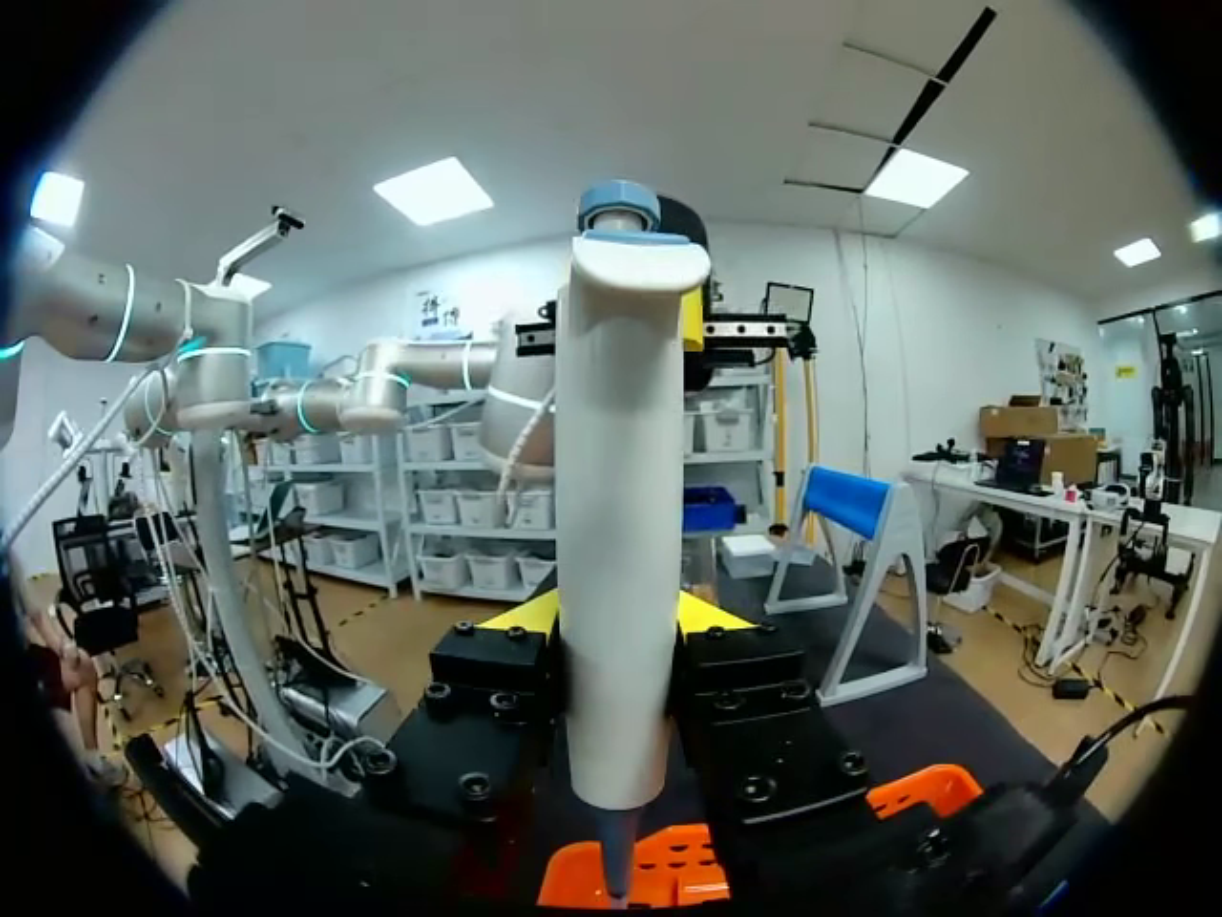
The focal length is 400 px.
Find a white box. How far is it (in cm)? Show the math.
Pixel: (728, 428)
Edge pixels: (701, 430), (751, 430)
Span in pixels = 751 − 701 = 50 px
Physical span ≈ 28.0 cm
Depth = focal length × physical span / span in pixels = 400 × 28.0 / 50 = 224.0 cm
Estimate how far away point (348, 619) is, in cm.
197.8
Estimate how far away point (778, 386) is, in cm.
199.4
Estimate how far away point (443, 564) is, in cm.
232.6
